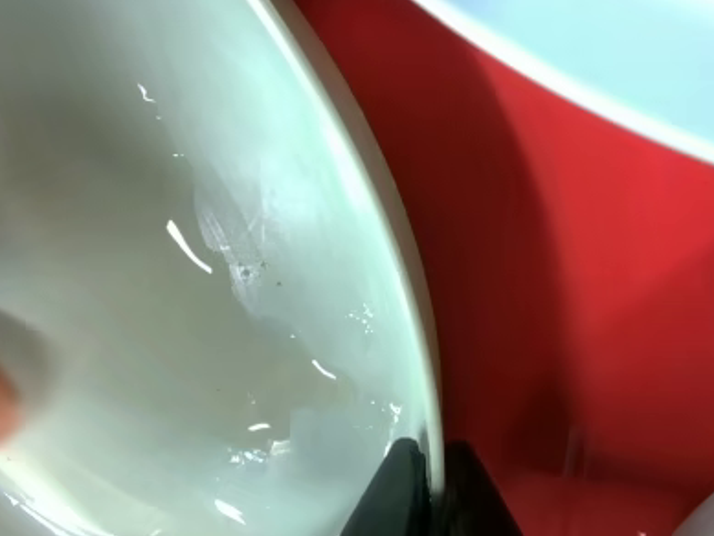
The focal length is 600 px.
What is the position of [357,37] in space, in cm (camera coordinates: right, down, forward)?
(0.0, -3.0, 7.8)

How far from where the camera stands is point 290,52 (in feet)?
0.258

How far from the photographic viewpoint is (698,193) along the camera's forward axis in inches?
2.66

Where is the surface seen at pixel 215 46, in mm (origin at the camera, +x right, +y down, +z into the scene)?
(-19, -31, 85)

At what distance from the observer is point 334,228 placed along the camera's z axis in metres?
0.089

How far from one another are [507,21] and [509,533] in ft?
0.190

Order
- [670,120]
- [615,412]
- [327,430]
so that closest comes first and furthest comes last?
[670,120]
[615,412]
[327,430]

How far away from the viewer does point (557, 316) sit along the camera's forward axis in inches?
3.28

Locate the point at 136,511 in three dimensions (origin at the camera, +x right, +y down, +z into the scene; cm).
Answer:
(-4.9, 5.5, 14.4)

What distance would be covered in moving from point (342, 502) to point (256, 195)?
0.196ft

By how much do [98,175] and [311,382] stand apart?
5.1 cm

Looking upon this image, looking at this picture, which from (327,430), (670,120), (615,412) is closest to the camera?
(670,120)

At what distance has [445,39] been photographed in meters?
0.073

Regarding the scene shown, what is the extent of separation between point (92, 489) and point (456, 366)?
0.325ft

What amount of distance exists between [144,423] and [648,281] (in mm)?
103

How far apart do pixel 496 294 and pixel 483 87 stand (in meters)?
0.030

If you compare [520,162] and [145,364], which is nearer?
[520,162]

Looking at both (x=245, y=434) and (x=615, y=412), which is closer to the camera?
(x=615, y=412)

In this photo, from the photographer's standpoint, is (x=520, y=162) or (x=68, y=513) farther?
(x=68, y=513)

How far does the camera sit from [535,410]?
0.092m

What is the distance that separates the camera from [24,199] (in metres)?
0.119

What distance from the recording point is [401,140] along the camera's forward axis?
8.1 centimetres

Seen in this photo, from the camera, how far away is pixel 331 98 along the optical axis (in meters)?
0.079
